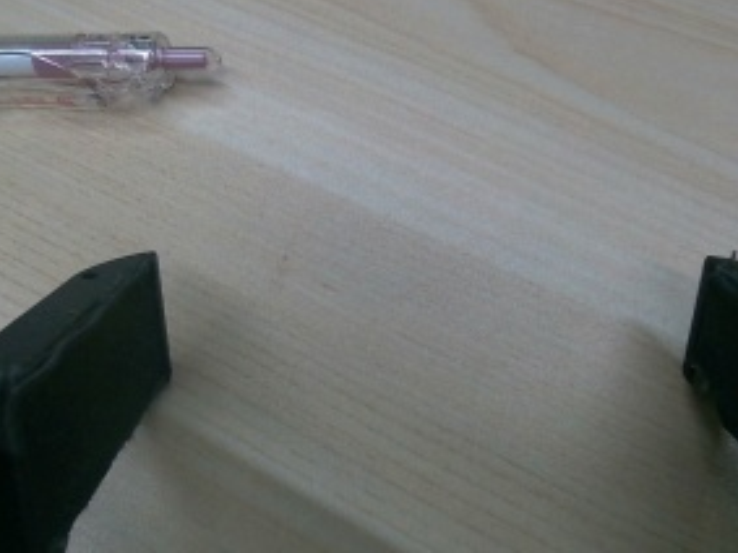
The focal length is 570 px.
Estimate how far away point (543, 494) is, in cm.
8.9
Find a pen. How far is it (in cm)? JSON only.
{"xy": [19, 66], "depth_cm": 11.9}
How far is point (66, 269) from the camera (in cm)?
10.7
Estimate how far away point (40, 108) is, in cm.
12.4
